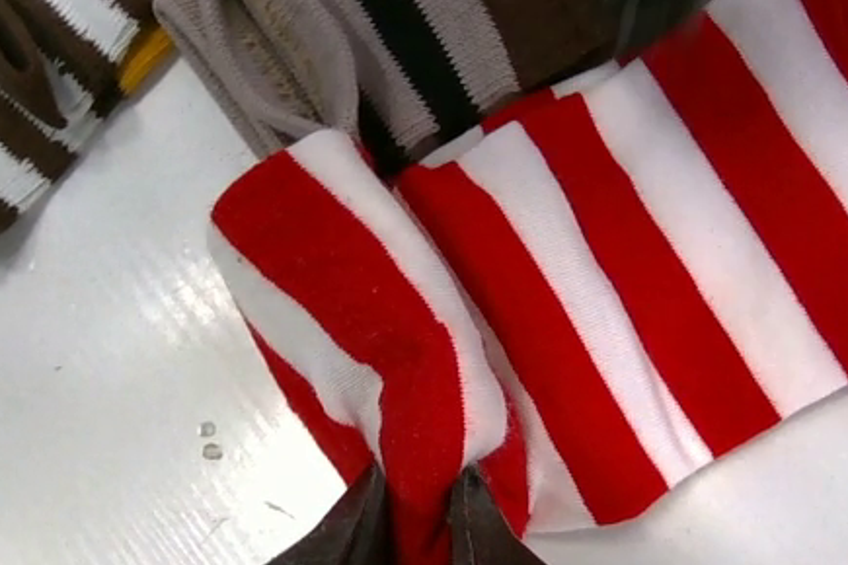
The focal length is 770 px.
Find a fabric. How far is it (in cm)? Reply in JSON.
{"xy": [708, 232], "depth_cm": 15.2}
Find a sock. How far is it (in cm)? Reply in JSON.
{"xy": [408, 32], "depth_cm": 16.3}
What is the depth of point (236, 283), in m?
0.136
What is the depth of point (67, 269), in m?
0.180
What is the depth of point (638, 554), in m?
0.157
